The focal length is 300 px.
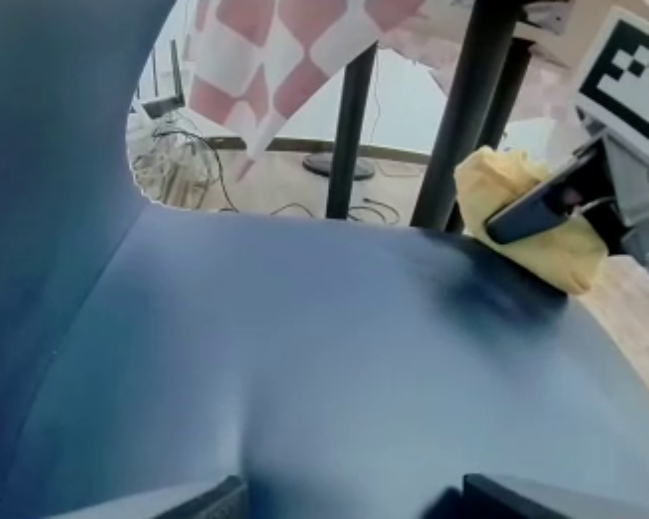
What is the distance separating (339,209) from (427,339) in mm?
903

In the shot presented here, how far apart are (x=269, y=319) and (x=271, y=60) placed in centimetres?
33.3

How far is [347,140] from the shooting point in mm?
915

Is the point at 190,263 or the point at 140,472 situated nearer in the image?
the point at 140,472

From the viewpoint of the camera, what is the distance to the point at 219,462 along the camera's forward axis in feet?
0.32

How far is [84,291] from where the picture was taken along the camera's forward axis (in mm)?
160

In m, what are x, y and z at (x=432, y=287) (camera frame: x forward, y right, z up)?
(0.199, 0.075, -0.017)

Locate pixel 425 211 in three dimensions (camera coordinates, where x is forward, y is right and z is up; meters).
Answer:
(0.612, 0.204, 0.104)

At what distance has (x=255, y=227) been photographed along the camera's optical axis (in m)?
0.24

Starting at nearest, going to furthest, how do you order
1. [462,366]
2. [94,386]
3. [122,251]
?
1. [94,386]
2. [462,366]
3. [122,251]

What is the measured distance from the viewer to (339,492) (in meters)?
0.09

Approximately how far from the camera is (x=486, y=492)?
5.7 centimetres

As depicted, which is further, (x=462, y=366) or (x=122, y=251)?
(x=122, y=251)

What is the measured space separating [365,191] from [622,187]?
1506mm

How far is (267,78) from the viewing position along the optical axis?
362 mm

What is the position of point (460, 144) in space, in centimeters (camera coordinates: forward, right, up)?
(52.3, 24.1, 22.1)

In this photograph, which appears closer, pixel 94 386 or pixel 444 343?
pixel 94 386

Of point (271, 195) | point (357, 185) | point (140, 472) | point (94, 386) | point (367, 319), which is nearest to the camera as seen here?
point (140, 472)

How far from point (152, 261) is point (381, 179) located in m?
1.72

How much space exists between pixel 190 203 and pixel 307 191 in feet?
2.05

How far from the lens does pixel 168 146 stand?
0.89 metres

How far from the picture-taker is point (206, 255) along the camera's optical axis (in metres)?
0.20

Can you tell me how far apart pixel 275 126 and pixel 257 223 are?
181 mm
